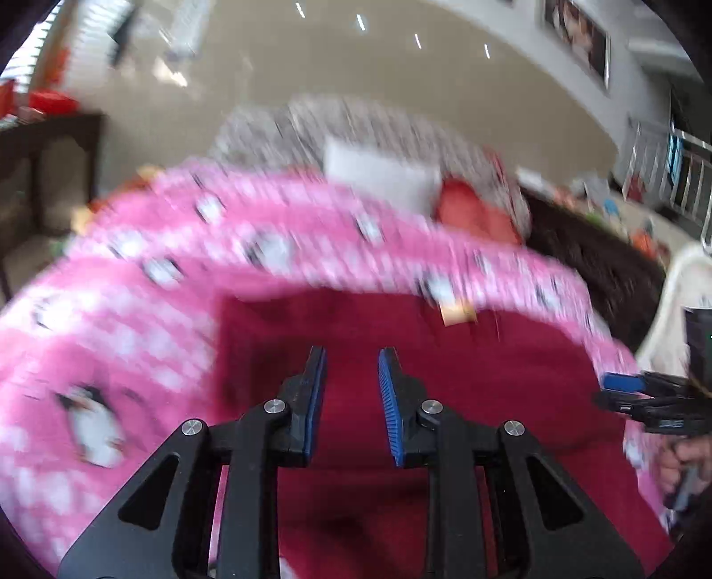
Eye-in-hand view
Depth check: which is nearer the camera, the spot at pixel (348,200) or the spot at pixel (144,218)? spot at pixel (144,218)
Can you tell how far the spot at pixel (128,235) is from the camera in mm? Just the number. 246
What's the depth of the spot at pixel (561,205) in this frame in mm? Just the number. 1029
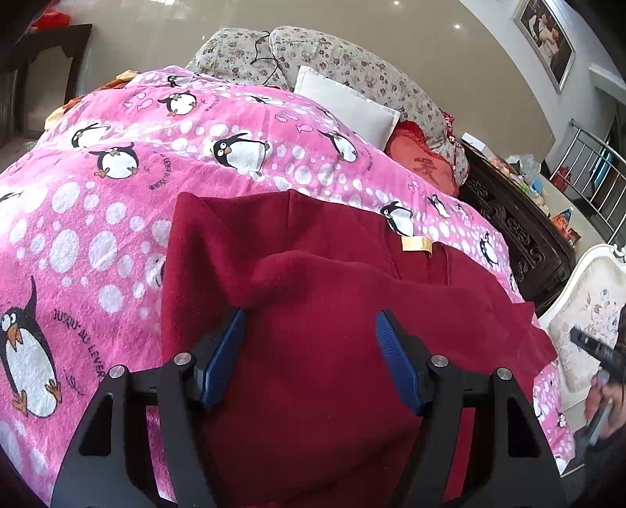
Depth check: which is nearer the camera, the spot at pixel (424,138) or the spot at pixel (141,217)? spot at pixel (141,217)
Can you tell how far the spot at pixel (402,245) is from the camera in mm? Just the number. 249
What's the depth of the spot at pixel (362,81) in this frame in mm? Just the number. 737
